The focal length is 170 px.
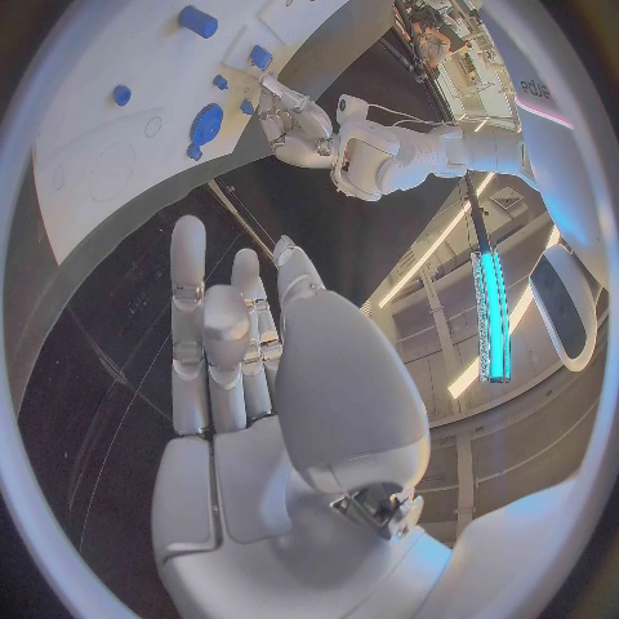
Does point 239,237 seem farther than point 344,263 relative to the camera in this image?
No

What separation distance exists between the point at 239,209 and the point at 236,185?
13.3 centimetres

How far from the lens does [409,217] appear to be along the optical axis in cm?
117.4

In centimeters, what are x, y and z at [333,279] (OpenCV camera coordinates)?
(25.1, -20.5, 145.1)

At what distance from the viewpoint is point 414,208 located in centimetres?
113.2

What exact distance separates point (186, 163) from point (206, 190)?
2.055 ft

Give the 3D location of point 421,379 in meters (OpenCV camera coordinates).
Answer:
(1.813, 0.871, 2.247)

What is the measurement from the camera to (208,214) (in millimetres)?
760

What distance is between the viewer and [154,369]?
535 mm

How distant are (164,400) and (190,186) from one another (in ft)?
2.168

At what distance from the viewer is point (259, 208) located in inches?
40.69

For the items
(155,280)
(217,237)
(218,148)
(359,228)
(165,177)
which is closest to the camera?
(165,177)

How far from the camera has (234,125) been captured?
0.262 m

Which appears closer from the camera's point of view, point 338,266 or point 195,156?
point 195,156

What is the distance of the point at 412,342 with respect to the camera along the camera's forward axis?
2.620 metres

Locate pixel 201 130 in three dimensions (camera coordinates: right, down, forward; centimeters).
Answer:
(-15.2, -21.3, 17.9)

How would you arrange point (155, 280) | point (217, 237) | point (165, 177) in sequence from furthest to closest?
point (217, 237), point (155, 280), point (165, 177)

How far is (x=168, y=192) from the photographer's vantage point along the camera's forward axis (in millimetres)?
234

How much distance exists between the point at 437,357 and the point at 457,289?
1.042m

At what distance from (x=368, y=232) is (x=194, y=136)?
1.285 metres

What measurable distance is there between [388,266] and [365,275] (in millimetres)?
221

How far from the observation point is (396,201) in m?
1.112
